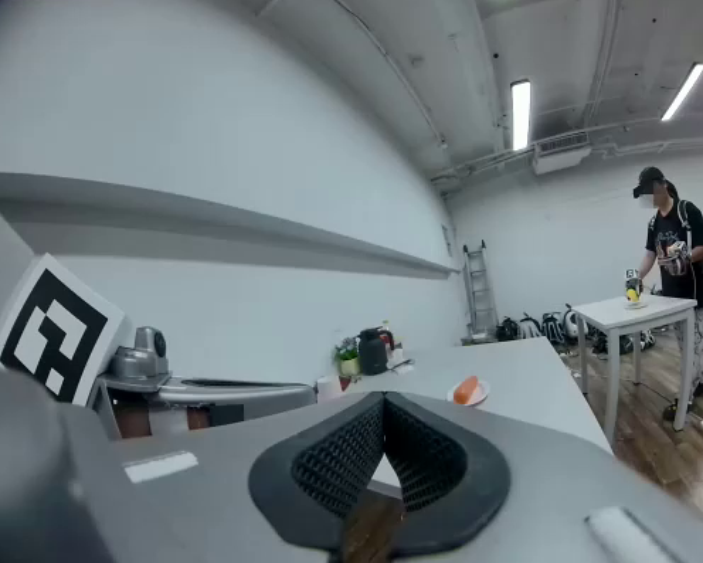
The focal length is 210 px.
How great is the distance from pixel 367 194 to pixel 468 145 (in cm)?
243.9

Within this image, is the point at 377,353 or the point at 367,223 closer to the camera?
the point at 377,353

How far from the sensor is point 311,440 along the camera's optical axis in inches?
2.58

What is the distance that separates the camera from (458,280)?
334.8cm

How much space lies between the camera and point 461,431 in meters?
0.062

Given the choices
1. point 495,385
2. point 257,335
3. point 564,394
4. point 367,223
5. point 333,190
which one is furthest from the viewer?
point 367,223

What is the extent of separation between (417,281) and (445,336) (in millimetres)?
894

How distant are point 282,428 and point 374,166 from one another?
1843mm

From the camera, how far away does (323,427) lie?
7.5 centimetres

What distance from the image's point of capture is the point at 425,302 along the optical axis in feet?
6.944

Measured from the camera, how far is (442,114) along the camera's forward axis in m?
2.047

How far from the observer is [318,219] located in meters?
0.996

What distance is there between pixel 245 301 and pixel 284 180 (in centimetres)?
52.2

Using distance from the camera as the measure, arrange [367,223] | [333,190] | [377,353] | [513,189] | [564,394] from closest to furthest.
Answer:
1. [564,394]
2. [377,353]
3. [333,190]
4. [367,223]
5. [513,189]

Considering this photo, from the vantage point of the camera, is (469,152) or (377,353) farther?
(469,152)

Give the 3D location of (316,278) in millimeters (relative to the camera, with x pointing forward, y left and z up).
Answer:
(1110, 179, 14)

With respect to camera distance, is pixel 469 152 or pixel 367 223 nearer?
pixel 367 223

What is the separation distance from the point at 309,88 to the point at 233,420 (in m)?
1.708

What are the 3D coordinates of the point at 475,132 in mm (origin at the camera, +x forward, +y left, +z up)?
(2315, -1660, 2114)

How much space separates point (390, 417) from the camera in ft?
0.309

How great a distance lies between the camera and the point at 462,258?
3.500 metres

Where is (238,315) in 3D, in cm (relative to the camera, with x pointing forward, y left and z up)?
(76.9, 42.2, -12.5)

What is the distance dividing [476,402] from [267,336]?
77.1 centimetres
